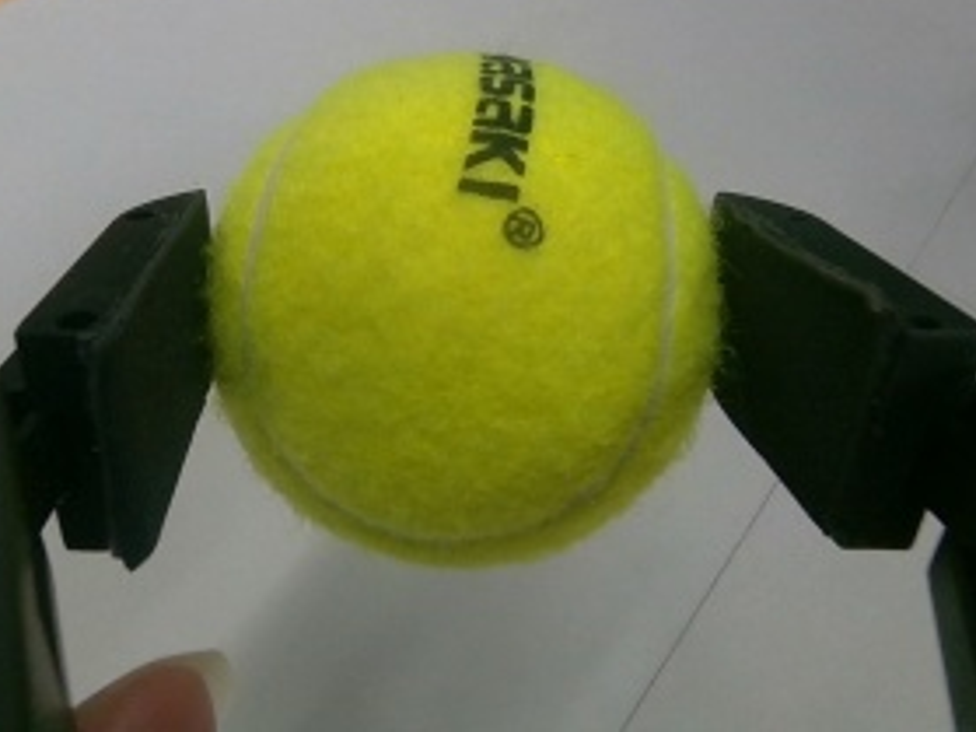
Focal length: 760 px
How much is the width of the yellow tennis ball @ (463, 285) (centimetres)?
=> I'd say 6.6 cm.
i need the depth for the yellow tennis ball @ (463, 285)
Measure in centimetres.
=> 8.7 cm from the camera.
